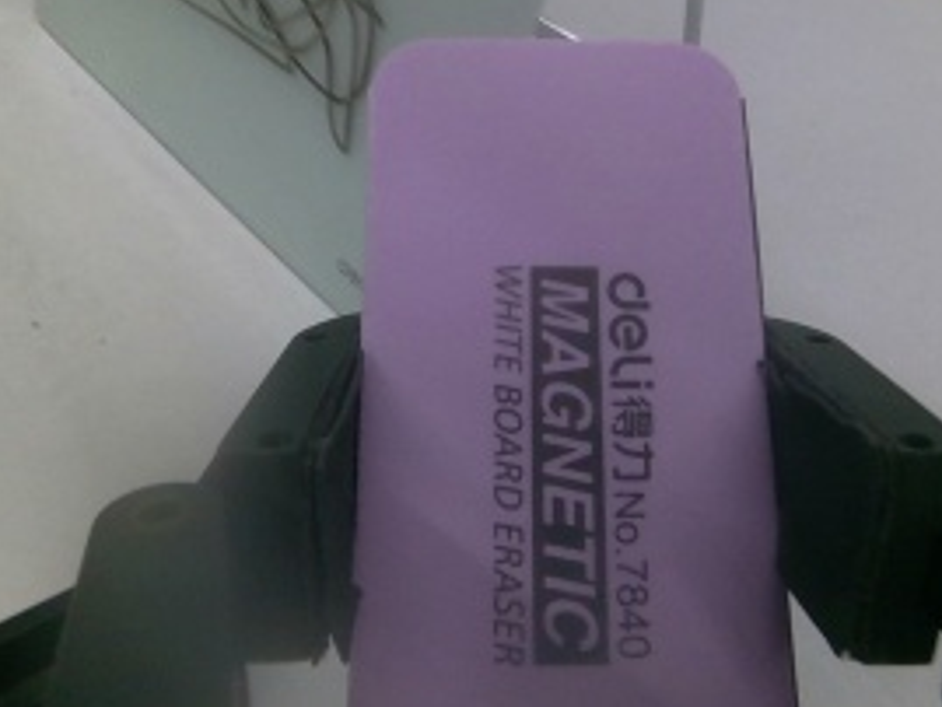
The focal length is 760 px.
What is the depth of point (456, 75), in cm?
8.7
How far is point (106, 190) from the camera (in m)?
0.231
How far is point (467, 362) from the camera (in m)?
0.085
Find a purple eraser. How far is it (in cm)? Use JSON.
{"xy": [576, 617], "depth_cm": 8.0}
